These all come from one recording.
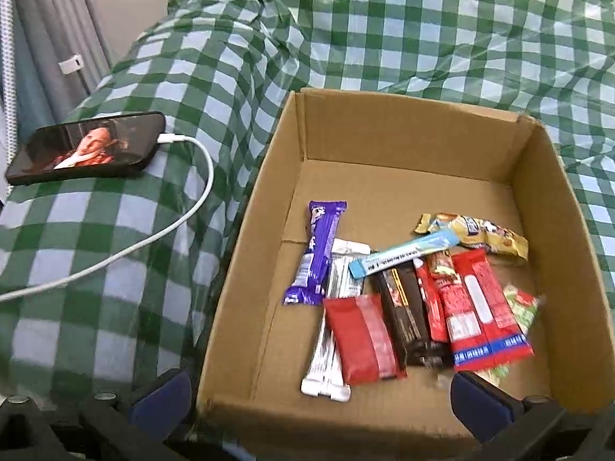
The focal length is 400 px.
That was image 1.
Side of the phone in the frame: left.
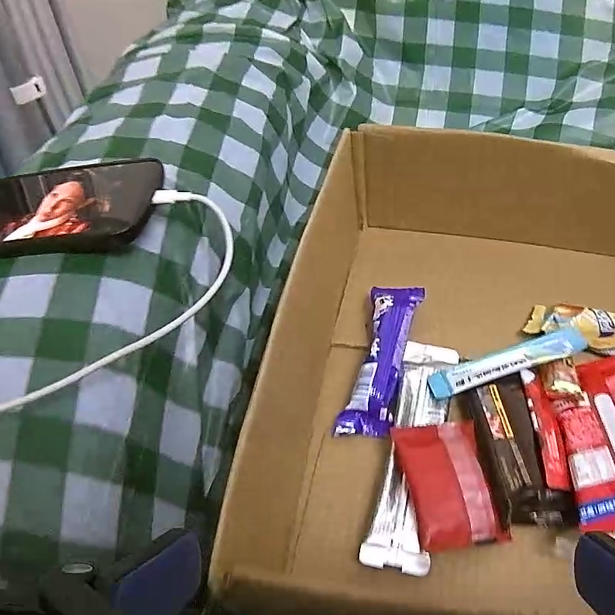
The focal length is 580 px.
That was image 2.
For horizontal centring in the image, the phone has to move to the right.
